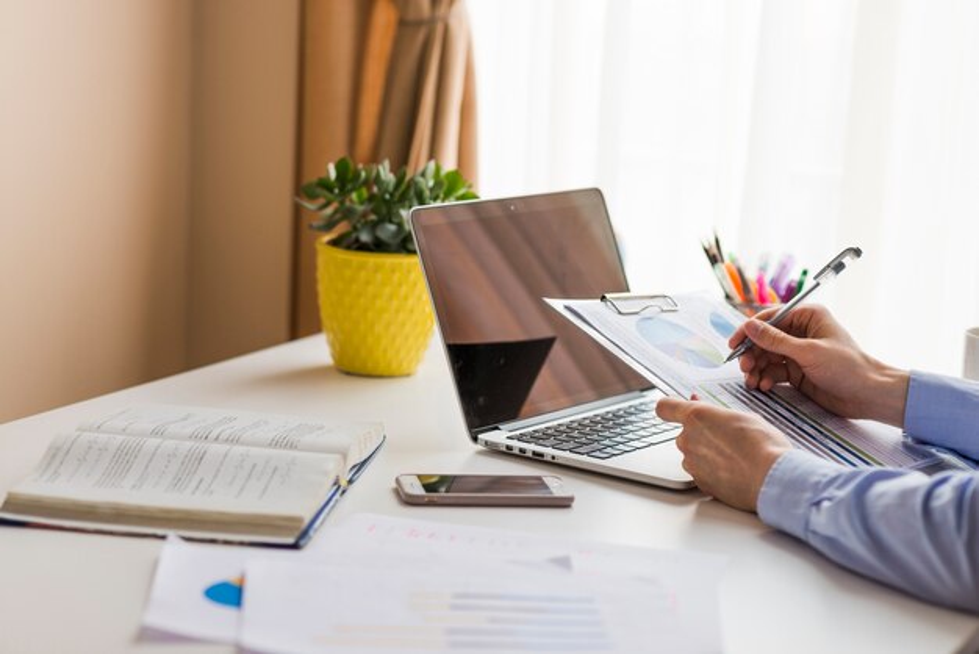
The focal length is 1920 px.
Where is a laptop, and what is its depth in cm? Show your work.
Location: (532, 340)
Edges: (466, 202), (626, 477)
Span in pixels = √((626 − 466)² + (477 − 202)²) = 318 px
Actual span ≈ 27.1 cm
Distance from the camera = focal length × actual span / span in pixels = 1920 × 27.1 / 318 = 163.6 cm
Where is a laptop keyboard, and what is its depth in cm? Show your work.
Location: (604, 432)
Edges: (509, 438), (676, 426)
Span in pixels = √((676 − 509)² + (438 − 426)²) = 167 px
Actual span ≈ 13.8 cm
Distance from the camera = focal length × actual span / span in pixels = 1920 × 13.8 / 167 = 158.7 cm
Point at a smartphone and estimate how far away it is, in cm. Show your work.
Location: (484, 490)
Edges: (394, 484), (573, 495)
Span in pixels = √((573 − 394)² + (495 − 484)²) = 179 px
Actual span ≈ 13.3 cm
Distance from the camera = focal length × actual span / span in pixels = 1920 × 13.3 / 179 = 142.7 cm
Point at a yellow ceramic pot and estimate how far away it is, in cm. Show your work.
Location: (372, 310)
Edges: (324, 238), (407, 374)
Span in pixels = √((407 − 324)² + (374 − 238)²) = 159 px
Actual span ≈ 14.7 cm
Distance from the camera = focal length × actual span / span in pixels = 1920 × 14.7 / 159 = 177.5 cm
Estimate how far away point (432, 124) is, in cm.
226.4
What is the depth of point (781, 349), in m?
1.560
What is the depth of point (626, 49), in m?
2.195
